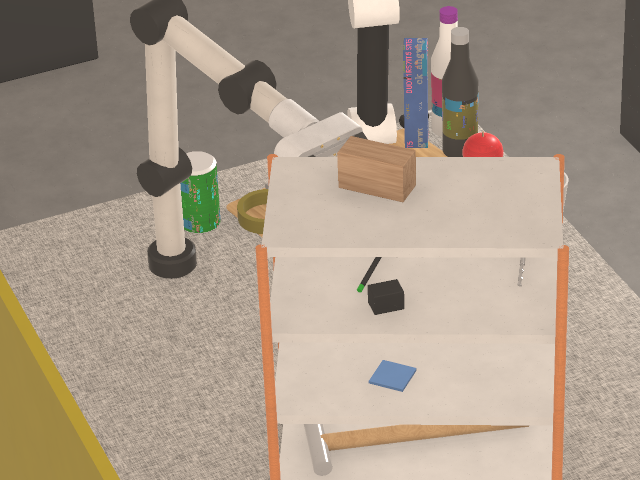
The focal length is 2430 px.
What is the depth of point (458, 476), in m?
3.395
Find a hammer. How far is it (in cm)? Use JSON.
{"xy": [380, 437], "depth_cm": 343.9}
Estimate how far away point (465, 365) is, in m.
3.371
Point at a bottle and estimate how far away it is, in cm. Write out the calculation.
Location: (459, 96)
Edges: (442, 91), (477, 91)
Size in pixels = 477 - 442 = 35 px
Physical size ~ 5.8 cm
Depth = focal length * physical size / size in pixels = 2430 * 5.8 / 35 = 402.7 cm
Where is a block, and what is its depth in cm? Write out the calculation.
Location: (386, 297)
Edges: (368, 300), (403, 293)
Size in pixels = sqrt((403 - 368)**2 + (300 - 293)**2) = 36 px
Physical size ~ 4.8 cm
Depth = focal length * physical size / size in pixels = 2430 * 4.8 / 36 = 324.0 cm
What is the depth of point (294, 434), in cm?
348.1
